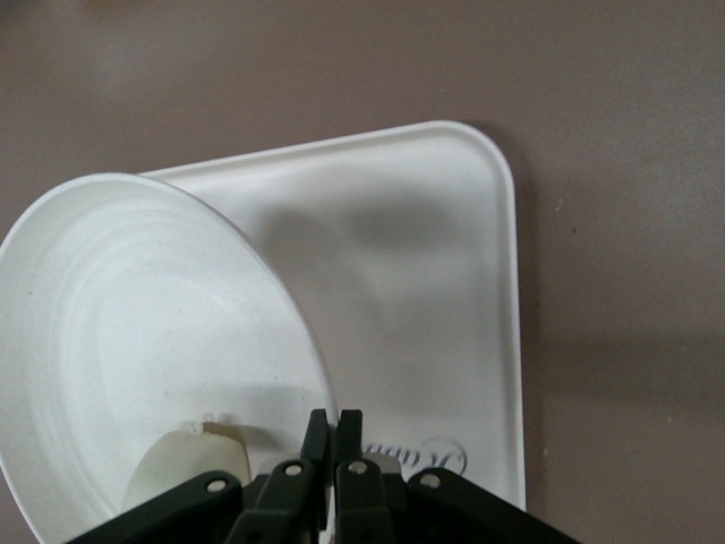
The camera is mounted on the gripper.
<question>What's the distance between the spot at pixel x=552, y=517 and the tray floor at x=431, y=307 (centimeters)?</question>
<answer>11.8 cm</answer>
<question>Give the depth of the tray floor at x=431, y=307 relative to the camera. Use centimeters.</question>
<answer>21.7 cm</answer>
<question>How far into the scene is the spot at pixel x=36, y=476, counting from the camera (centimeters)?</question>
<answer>20.5 cm</answer>
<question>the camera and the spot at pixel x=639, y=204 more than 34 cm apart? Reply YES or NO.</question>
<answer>NO</answer>
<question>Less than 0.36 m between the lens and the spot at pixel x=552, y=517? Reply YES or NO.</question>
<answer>YES</answer>
